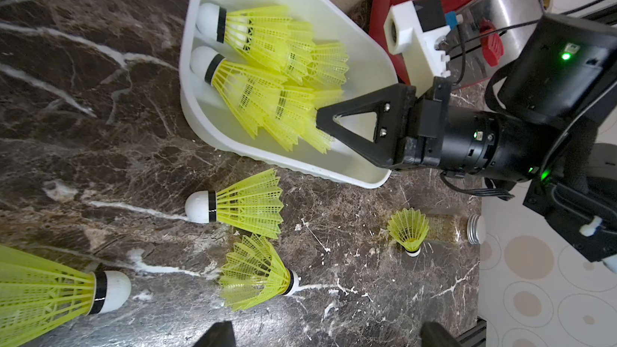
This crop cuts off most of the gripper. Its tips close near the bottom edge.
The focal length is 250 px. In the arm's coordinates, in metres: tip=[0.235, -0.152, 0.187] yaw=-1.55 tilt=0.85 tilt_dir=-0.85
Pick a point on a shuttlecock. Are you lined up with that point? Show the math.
Shuttlecock: at (28, 293)
Where the gripper would land if it went straight down: (197, 256)
Error right in the image ≈ -0.095 m
Error up in the image ≈ 0.002 m
Image right, in the arm's axes = (cos(yaw), sin(yaw)) = (cos(-1.55), sin(-1.55)) = (0.021, -1.000)
Image up, in the arm's axes = (-sin(yaw), cos(yaw)) = (1.000, 0.021)
Move = error right * image right + error up * image up = -0.095 * (0.021, -1.000) + 0.002 * (1.000, 0.021) = (0.000, 0.095) m
New position = tip + move = (0.235, -0.152) + (0.000, 0.095) = (0.235, -0.057) m
Length of the move = sqrt(0.000^2 + 0.095^2) = 0.095 m
Lined up (within 0.02 m)? 0.095 >= 0.02, so no
